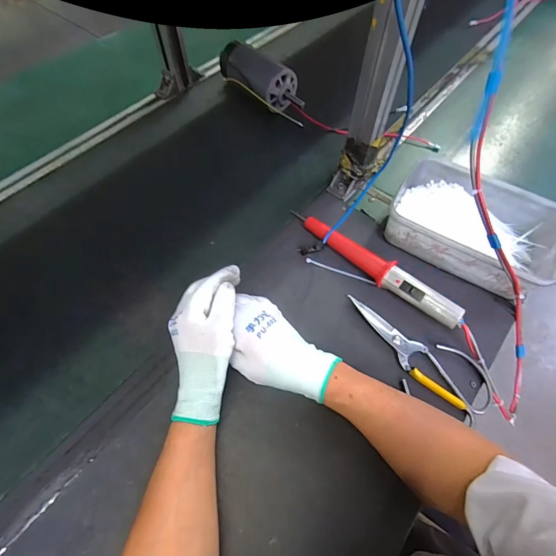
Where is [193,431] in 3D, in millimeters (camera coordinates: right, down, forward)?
(-86, 156, 338)

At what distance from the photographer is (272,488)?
36.4 centimetres

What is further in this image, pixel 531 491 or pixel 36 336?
pixel 36 336

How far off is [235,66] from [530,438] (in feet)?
4.808

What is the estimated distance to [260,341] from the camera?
372mm

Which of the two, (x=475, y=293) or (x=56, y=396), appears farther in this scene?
(x=475, y=293)

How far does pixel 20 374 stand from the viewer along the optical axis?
42.5 centimetres

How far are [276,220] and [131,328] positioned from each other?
0.888 ft

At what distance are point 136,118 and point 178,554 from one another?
2.368 feet

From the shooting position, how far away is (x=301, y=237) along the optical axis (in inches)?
20.53

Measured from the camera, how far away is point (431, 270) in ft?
1.617

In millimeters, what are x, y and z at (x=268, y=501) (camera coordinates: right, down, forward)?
(-10, 240, 357)

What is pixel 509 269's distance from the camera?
0.406 meters

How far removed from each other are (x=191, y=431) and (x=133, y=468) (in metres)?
0.092

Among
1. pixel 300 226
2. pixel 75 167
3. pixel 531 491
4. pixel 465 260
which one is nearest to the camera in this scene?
pixel 531 491

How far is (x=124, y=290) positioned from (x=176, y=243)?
10.4cm

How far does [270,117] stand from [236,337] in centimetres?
50.0

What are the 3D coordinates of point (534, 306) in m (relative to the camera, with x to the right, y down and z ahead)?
(1.021, 0.114, 1.324)

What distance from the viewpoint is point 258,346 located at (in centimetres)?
37.0

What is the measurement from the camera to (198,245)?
1.706 ft

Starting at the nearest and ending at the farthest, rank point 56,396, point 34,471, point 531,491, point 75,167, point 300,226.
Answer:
point 531,491 → point 34,471 → point 56,396 → point 300,226 → point 75,167

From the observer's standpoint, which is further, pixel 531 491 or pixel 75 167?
pixel 75 167

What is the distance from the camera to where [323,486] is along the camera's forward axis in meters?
0.371
